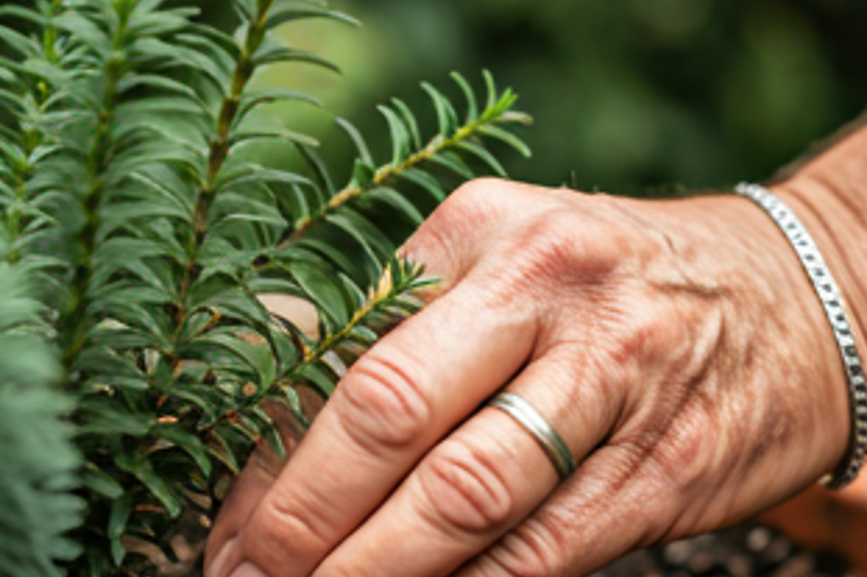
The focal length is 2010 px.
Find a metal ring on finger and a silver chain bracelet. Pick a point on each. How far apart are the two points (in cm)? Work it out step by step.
Metal ring on finger: pixel (536, 430), depth ~ 43.4 cm
Silver chain bracelet: pixel (834, 321), depth ~ 49.4 cm
Difference in the image plane ~ 8.0 cm
Depth difference = 49.4 - 43.4 = 6.0 cm
Distance = sqrt(difference in the image plane**2 + depth difference**2) = sqrt(8.0**2 + 6.0**2) = 10.0 cm
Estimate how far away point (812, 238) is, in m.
0.506
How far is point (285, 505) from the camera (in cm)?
43.6
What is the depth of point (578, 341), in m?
0.448
